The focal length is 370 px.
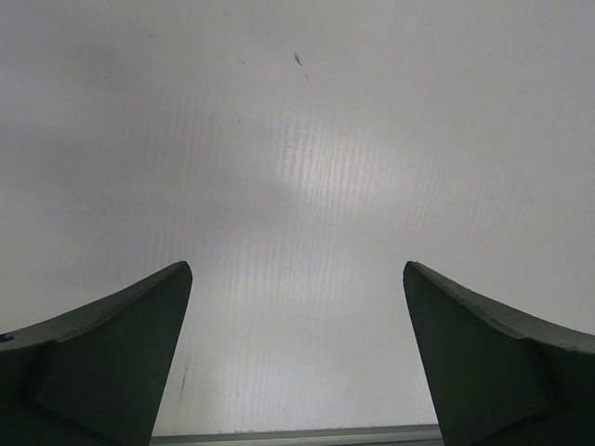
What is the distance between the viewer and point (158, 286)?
117 millimetres

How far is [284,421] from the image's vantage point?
0.286m

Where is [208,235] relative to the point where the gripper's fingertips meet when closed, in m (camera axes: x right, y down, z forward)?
(-0.050, -0.015, 0.083)

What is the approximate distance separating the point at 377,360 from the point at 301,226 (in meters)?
0.133

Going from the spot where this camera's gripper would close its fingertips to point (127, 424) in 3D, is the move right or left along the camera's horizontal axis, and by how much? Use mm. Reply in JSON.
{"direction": "left", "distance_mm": 42}

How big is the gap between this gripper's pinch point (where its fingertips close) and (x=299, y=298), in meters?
0.113

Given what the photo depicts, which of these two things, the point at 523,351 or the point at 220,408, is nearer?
the point at 523,351

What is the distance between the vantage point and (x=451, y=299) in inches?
3.99

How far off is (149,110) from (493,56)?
22.7cm

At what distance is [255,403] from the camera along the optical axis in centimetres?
27.5

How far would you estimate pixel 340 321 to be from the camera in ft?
0.886

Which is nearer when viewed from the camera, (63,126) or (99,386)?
(99,386)

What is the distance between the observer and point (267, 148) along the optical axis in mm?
225

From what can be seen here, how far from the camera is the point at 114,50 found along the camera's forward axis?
0.195 metres

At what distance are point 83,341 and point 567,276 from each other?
1.202 feet

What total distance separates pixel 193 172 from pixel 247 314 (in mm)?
104

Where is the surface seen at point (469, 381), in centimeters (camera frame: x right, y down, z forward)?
(4.7, 3.8, 9.1)

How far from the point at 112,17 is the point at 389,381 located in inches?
12.45

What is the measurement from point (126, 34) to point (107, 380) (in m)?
0.185

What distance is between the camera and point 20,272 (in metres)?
0.215

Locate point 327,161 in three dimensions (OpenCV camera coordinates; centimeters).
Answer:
(2.5, -4.6, 23.5)

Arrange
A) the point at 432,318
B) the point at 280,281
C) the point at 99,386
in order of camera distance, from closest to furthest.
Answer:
the point at 99,386, the point at 432,318, the point at 280,281

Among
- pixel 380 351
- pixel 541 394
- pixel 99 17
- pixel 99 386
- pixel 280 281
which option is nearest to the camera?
pixel 541 394

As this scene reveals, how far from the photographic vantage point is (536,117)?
0.255m

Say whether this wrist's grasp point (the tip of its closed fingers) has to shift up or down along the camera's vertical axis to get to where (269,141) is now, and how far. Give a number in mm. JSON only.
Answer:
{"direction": "up", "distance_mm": 73}

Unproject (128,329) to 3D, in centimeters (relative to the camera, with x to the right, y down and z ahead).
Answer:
(-4.3, 2.6, 9.7)

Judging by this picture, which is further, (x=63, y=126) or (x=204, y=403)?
(x=204, y=403)
